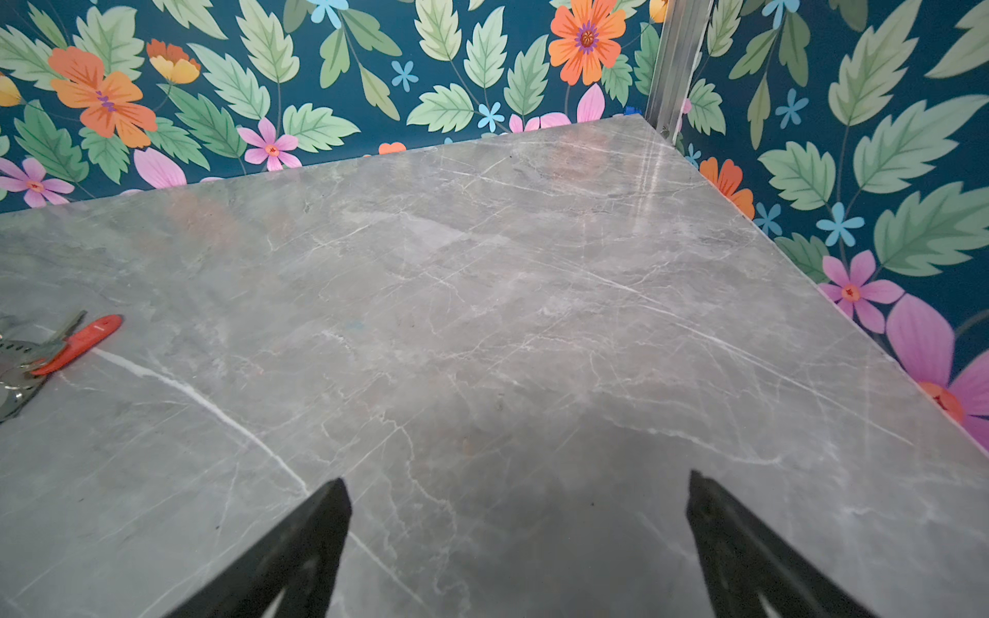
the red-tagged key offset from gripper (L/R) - Left: 287 millimeters.
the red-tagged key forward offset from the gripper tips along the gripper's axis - 151 millimeters.
